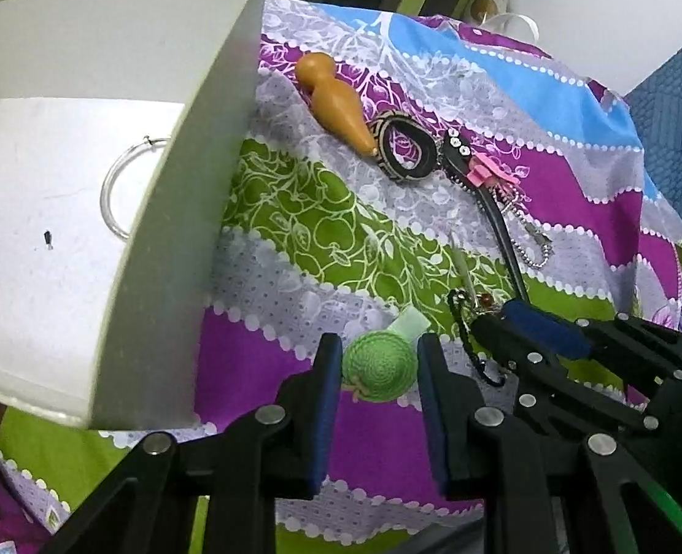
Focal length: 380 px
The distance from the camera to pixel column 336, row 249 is 186 mm.
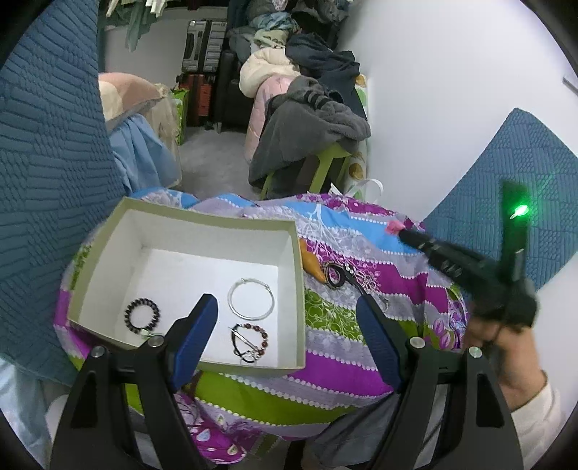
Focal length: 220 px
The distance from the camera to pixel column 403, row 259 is 450 mm.
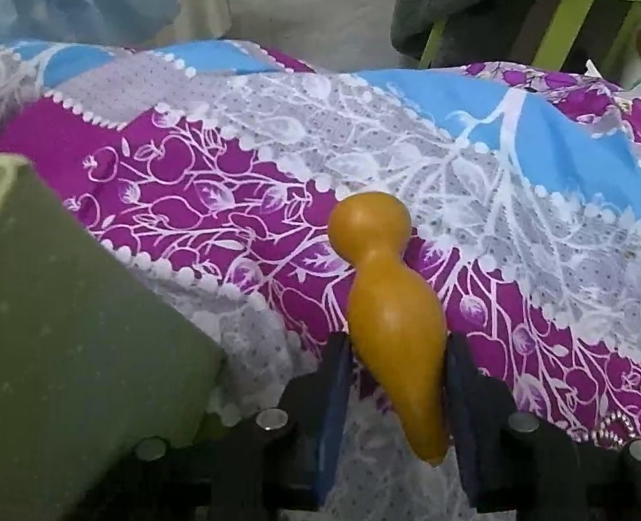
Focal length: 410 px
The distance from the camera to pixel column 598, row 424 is 125 mm.
